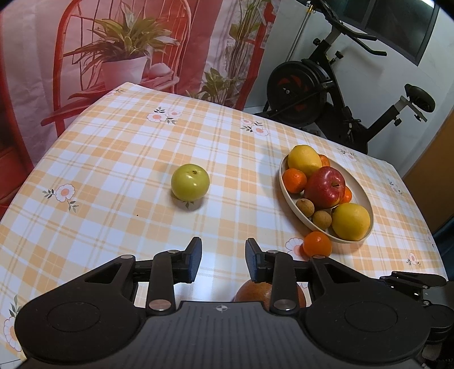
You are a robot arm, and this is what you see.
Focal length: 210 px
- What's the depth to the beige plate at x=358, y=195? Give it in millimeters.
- 351 mm.
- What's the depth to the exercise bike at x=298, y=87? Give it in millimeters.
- 1222 mm.
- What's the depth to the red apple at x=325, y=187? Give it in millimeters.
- 272 mm.
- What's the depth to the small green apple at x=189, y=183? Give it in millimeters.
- 243 mm.
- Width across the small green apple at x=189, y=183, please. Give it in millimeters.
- 46 mm.
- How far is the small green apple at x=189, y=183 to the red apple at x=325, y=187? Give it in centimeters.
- 18.3 cm.
